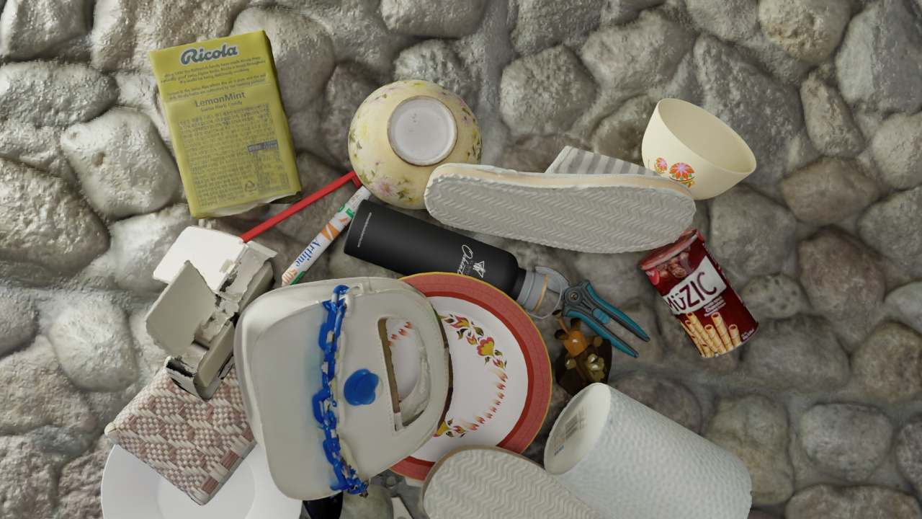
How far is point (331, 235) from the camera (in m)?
0.70
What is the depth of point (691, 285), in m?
0.67
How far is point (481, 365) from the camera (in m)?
0.68
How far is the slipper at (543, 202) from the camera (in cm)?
67.8
